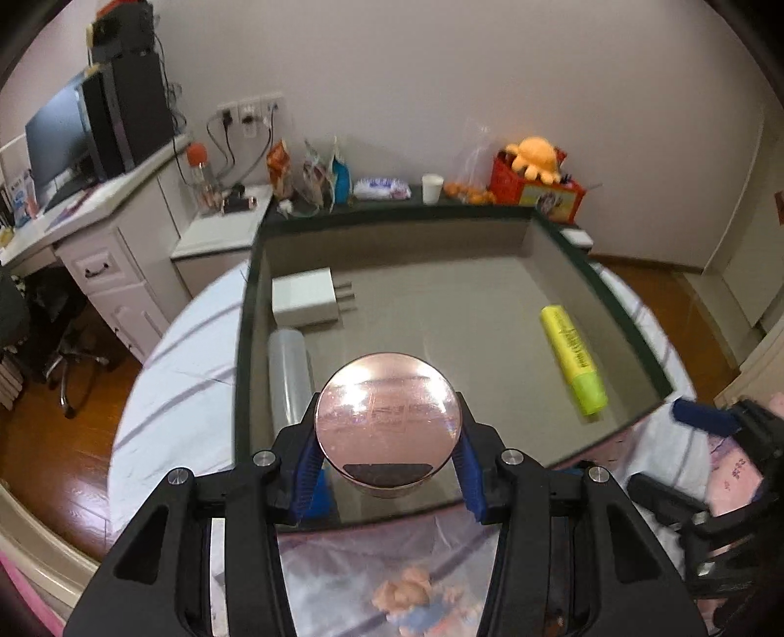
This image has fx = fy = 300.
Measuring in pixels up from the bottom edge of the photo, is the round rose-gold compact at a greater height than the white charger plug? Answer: no
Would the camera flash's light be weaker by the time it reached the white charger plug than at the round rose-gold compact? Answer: yes
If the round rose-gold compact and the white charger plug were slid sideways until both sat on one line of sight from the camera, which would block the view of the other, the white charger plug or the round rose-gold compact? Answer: the round rose-gold compact
